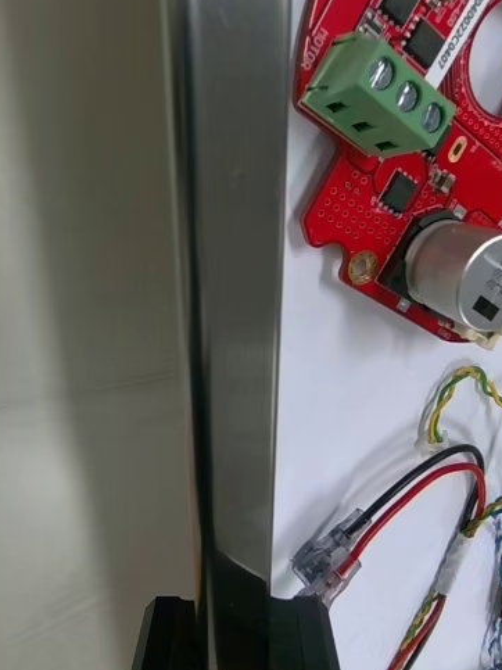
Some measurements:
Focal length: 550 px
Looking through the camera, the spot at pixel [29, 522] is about 118 millimeters away.
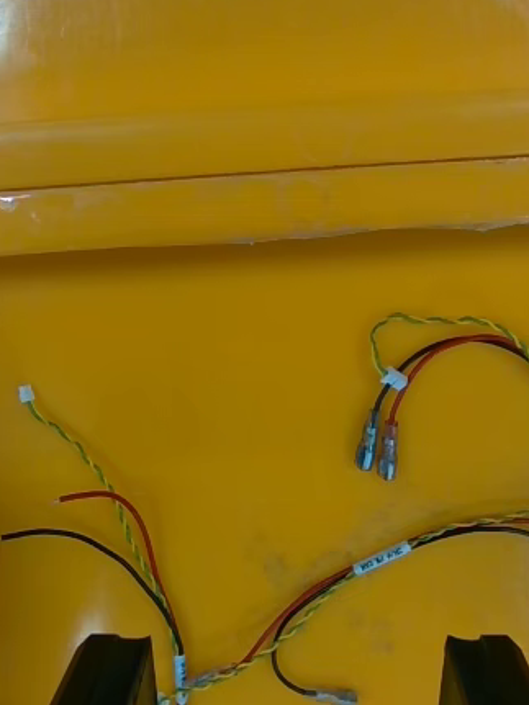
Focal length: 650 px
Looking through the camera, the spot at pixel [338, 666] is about 263 millimeters away.
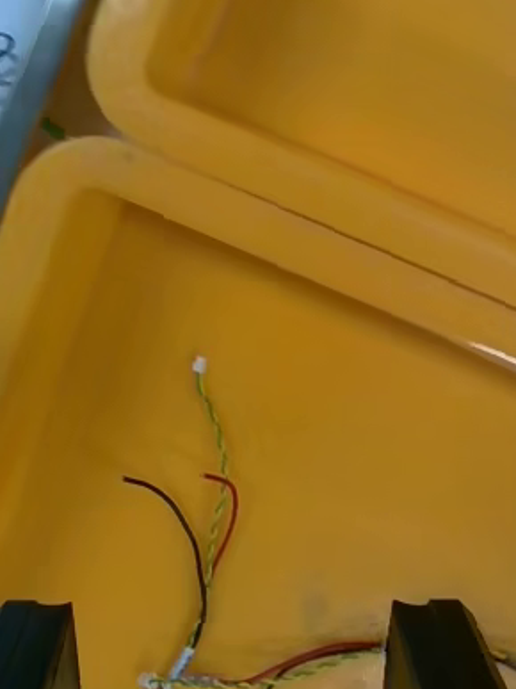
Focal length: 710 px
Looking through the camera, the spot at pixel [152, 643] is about 301 millimeters away.
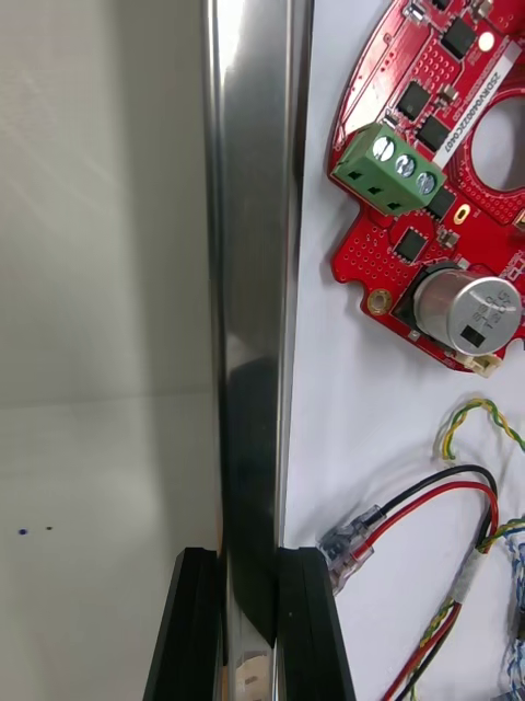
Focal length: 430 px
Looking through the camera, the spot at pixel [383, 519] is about 139 millimeters away.
